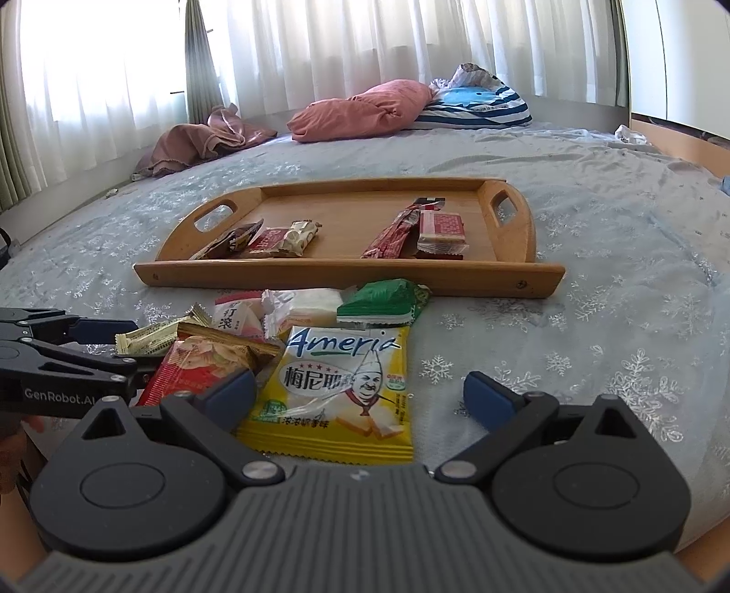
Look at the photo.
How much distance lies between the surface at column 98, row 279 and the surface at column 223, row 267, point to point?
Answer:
Roughly 22.1 centimetres
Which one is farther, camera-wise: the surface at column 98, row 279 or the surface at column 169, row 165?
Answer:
The surface at column 169, row 165
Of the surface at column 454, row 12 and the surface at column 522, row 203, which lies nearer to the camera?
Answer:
The surface at column 522, row 203
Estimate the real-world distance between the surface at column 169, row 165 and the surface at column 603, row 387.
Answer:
Roughly 148.3 centimetres
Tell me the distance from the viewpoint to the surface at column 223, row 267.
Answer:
Roughly 26.7 centimetres
